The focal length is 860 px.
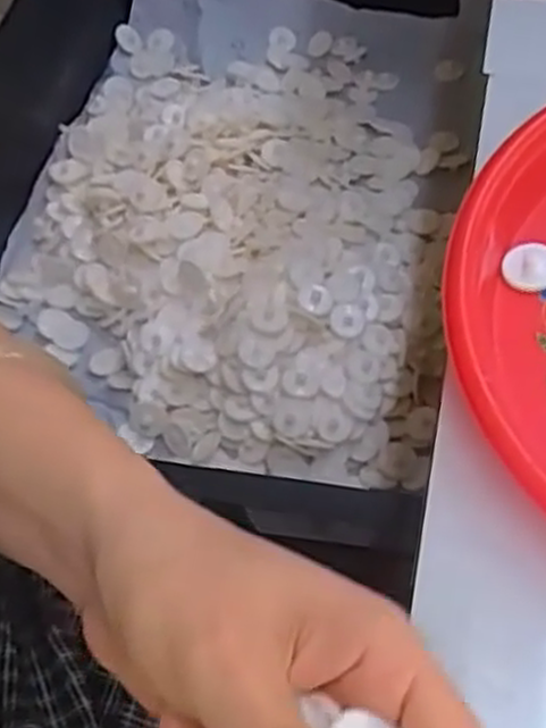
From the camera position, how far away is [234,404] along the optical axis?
516 millimetres

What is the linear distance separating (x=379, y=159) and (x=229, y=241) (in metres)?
0.148

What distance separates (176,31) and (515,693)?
64.7 centimetres

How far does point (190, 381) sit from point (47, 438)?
26.0 cm

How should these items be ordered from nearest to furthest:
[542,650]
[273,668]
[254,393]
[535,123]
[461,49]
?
[273,668] → [542,650] → [535,123] → [254,393] → [461,49]

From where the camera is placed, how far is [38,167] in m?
0.679

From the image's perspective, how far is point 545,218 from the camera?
33.3 centimetres

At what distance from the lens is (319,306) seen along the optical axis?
51.0 cm

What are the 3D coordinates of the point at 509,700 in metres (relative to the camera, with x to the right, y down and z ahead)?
(0.071, 0.101, 0.245)

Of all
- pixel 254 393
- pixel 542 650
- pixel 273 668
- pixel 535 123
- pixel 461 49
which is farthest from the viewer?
pixel 461 49

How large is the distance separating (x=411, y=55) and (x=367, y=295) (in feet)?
0.897

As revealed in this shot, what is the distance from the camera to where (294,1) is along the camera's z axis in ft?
2.396

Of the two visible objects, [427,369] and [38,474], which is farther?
[427,369]

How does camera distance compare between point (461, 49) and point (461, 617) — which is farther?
point (461, 49)

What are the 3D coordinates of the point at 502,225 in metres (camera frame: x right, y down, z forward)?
(0.087, -0.052, 0.320)

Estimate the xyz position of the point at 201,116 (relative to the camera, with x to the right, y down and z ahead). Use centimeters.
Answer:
(-4.7, -17.7, 65.2)

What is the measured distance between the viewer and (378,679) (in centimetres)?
20.3

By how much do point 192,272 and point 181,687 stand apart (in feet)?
1.248

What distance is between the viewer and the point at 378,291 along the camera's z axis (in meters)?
0.532

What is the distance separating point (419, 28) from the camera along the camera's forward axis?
702 millimetres

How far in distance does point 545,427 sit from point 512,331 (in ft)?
0.140

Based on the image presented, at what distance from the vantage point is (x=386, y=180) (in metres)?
0.626

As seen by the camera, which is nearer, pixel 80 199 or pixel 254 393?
pixel 254 393
